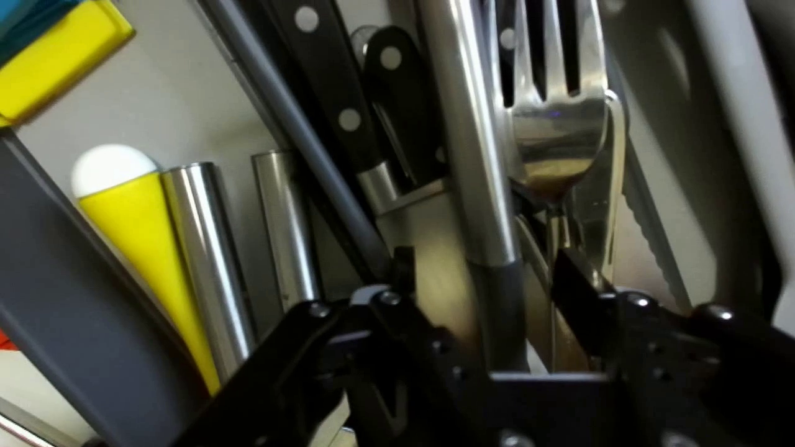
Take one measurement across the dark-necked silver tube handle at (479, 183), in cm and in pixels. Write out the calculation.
Physical size ≈ 1.7 cm
Edge pixels: (455, 188), (507, 178)
Apparent size = √((507 − 455)² + (188 − 178)²) = 53 px
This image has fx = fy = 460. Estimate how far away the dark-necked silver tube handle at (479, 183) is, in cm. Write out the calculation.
Depth = focal length × physical size ÷ apparent size = 460 × 1.7 ÷ 53 = 14.8 cm
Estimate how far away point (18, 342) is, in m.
0.155
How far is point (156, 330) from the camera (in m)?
0.200
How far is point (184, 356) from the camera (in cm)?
20.7
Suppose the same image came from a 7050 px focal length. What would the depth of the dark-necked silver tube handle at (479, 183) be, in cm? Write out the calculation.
Depth = focal length × physical size ÷ apparent size = 7050 × 1.7 ÷ 53 = 226.1 cm
